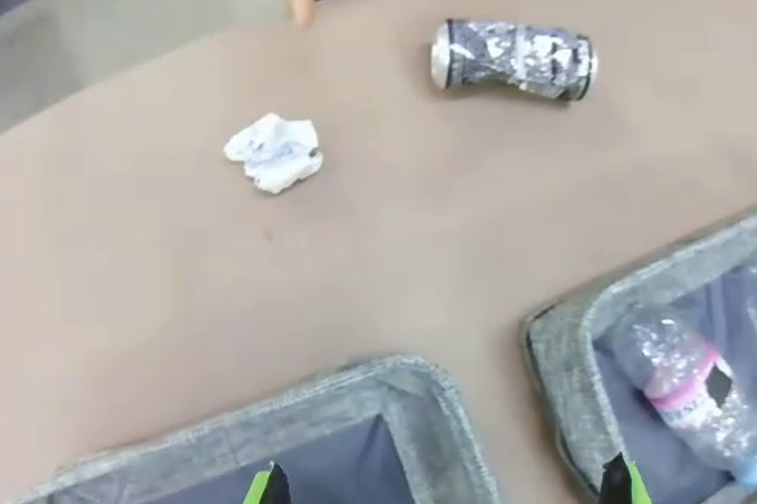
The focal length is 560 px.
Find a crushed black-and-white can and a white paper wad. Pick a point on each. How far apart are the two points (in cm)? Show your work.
Crushed black-and-white can: pixel (515, 61), depth: about 34.7 cm
White paper wad: pixel (274, 153), depth: about 35.7 cm
Gap across the image: about 17.5 cm
Depth gap = 35.7 - 34.7 = 1.0 cm
Straight-line distance = sqrt(gap across the image^2 + depth gap^2) = sqrt(17.5^2 + 1.0^2) = 17.5 cm
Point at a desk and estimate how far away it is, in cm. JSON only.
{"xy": [145, 262], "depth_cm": 35.2}
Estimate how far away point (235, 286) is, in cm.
35.8
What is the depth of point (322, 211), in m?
0.369
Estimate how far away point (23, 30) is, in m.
1.207
